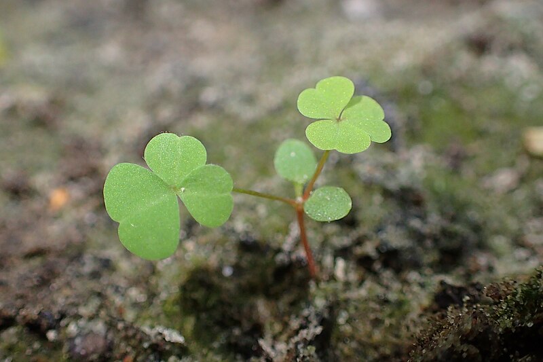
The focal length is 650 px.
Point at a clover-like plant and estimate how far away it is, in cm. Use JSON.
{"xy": [216, 185], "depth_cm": 4.5}
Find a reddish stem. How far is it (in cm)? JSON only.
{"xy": [305, 242], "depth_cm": 5.2}
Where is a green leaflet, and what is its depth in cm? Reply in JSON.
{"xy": [328, 204], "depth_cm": 4.8}
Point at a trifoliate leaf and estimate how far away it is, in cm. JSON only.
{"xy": [159, 197], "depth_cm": 4.4}
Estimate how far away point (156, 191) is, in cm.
4.5
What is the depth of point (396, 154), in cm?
6.7
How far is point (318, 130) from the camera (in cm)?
4.5
